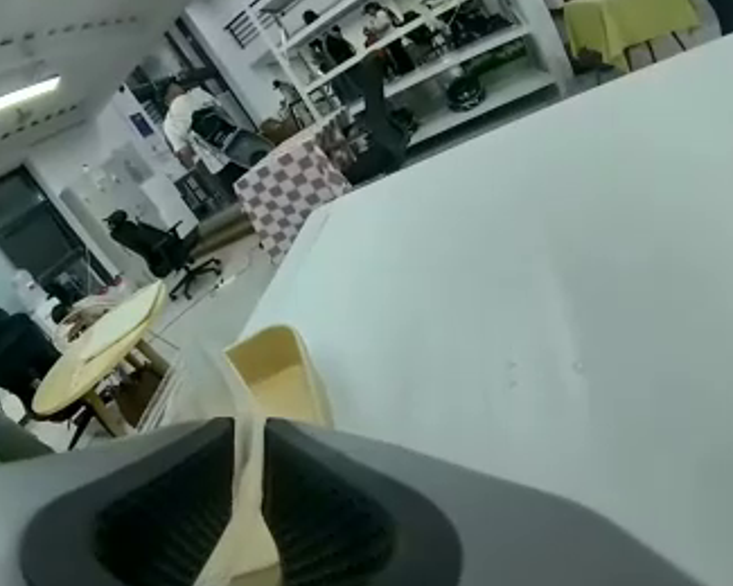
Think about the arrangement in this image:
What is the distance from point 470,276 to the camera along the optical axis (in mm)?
279

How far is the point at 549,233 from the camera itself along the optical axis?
0.271m

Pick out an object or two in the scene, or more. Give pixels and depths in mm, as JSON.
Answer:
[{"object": "container", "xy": [278, 370], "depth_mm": 267}]

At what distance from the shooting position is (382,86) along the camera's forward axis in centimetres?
183.7

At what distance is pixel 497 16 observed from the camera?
267.0cm

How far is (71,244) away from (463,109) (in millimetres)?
5039

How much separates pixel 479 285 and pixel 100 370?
0.880 meters

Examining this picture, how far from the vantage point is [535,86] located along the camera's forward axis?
250.9cm

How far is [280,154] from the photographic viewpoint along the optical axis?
176.4 centimetres

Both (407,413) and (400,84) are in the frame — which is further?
(400,84)

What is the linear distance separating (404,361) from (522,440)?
0.095 meters

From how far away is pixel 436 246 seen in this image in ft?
1.077

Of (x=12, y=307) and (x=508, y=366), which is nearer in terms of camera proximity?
(x=508, y=366)

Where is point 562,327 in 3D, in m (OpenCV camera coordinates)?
(0.119, 0.022, 0.208)

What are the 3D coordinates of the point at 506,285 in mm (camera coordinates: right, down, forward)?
(102, -5, 255)

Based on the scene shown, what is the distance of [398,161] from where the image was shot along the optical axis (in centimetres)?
179.8

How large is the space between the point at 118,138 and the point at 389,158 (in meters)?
4.560

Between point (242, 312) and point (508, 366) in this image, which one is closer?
point (508, 366)
